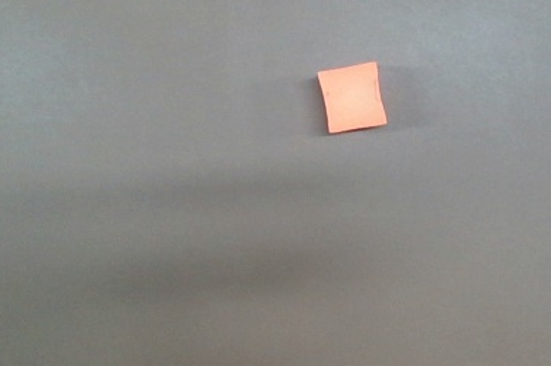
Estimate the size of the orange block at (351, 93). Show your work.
Physical span ≈ 6.2 cm
Edges: (347, 67), (358, 127)
Span in pixels = √((358 − 347)² + (127 − 67)²) = 61 px
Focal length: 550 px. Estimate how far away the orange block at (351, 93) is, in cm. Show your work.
Distance from the camera = focal length × physical span ÷ span in pixels = 550 × 6.2 ÷ 61 = 55.9 cm
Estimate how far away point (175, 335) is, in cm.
65.8
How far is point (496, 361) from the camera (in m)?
0.65
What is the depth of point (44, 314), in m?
0.66
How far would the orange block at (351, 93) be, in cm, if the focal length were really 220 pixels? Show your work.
Distance from the camera = focal length × physical span ÷ span in pixels = 220 × 6.2 ÷ 61 = 22.4 cm
